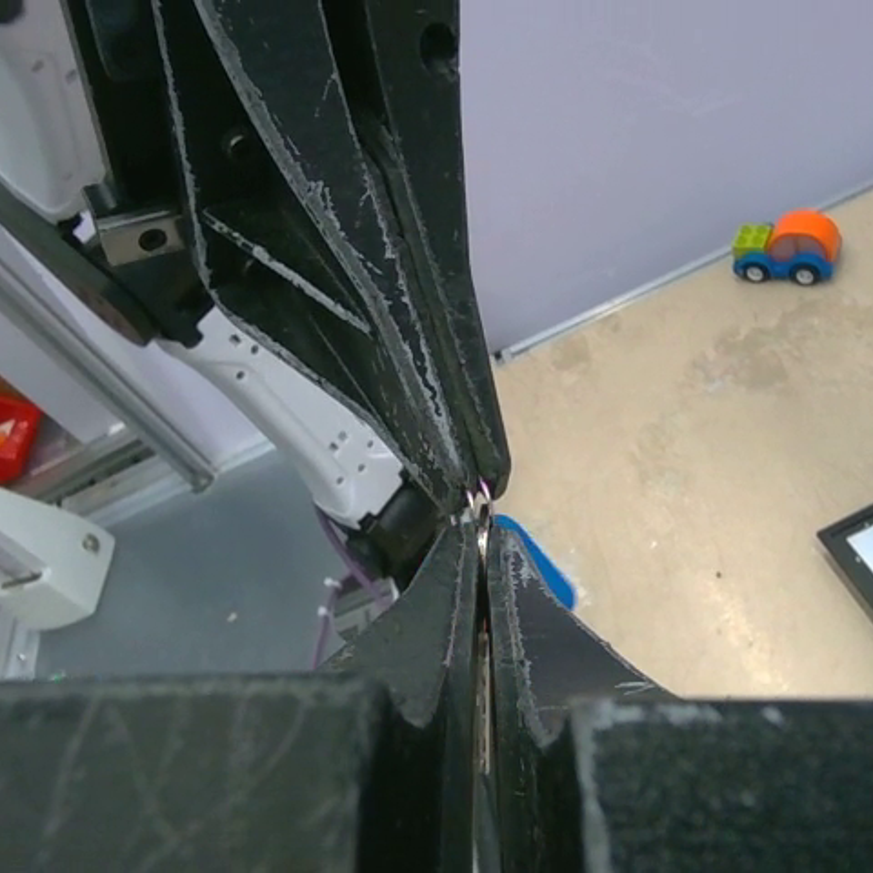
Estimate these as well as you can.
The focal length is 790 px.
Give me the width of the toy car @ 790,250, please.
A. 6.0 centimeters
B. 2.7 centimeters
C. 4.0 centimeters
A.
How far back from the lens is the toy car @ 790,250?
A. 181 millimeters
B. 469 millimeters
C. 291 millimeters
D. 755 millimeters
D.
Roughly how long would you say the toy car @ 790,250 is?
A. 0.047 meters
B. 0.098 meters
B.
